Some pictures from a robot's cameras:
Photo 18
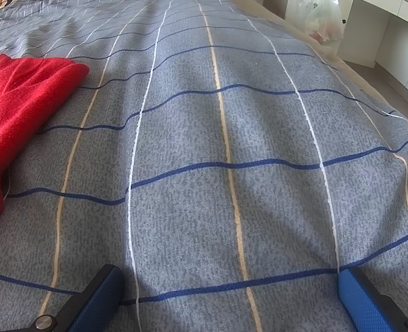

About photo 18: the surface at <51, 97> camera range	5.9 inches
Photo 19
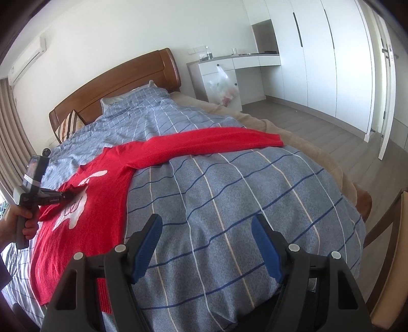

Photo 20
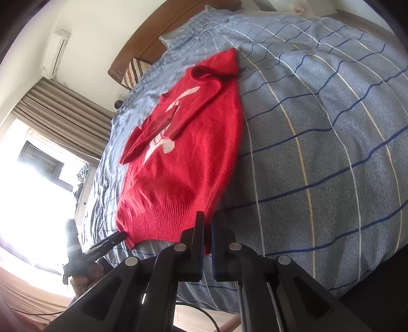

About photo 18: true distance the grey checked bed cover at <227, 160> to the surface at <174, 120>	1.5 inches
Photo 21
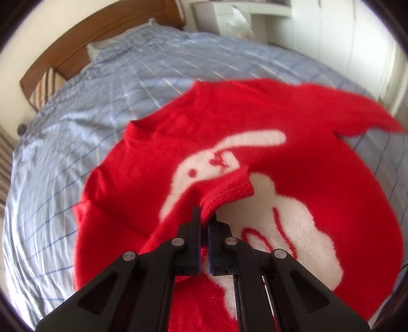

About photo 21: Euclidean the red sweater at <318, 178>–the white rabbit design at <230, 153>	4.3 inches
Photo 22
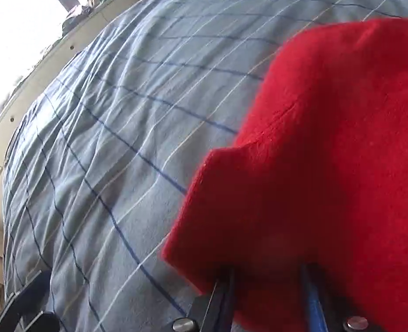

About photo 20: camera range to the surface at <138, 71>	60.9 inches
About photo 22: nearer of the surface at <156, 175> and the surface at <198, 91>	The surface at <156, 175>
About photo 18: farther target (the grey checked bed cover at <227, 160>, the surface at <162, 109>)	The surface at <162, 109>
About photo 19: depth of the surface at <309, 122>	55.7 inches
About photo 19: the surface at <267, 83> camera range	79.9 inches
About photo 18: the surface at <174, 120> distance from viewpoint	5.0 inches
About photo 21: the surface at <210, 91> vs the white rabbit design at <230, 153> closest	The white rabbit design at <230, 153>
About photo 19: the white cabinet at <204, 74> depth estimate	55.7 inches
